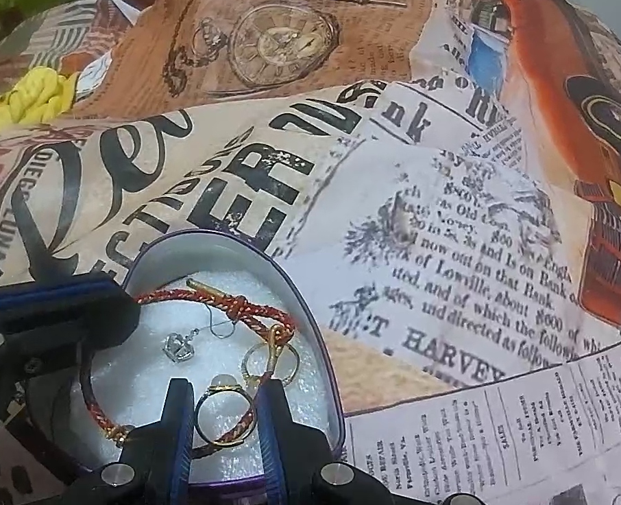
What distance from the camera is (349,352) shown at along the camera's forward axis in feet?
0.546

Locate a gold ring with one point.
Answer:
(225, 416)

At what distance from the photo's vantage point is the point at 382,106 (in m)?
0.277

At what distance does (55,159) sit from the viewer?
0.232 m

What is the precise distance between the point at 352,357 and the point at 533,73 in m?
0.486

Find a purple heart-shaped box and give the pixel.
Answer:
[321,357]

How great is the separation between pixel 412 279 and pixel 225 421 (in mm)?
106

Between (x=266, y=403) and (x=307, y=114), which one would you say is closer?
(x=266, y=403)

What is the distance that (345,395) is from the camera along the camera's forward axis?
15.5 centimetres

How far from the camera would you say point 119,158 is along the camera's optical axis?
250mm

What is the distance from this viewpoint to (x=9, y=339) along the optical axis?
8.2cm

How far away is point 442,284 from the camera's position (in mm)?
188

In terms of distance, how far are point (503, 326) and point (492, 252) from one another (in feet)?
0.129

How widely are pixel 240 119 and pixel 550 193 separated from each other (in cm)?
20.9

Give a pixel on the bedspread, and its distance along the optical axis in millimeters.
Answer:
[437, 193], 220 millimeters

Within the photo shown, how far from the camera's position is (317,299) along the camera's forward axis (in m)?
0.183

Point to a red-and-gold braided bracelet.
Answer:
(225, 303)

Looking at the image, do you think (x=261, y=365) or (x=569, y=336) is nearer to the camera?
(x=261, y=365)

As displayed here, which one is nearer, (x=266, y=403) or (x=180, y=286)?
(x=266, y=403)

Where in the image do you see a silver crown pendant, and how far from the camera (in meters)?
(178,348), 0.137 meters

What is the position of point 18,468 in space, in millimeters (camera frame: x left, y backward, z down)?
(103, -112, 79)

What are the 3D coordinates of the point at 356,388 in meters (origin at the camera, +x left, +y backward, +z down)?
(-0.019, -0.157, 0.051)
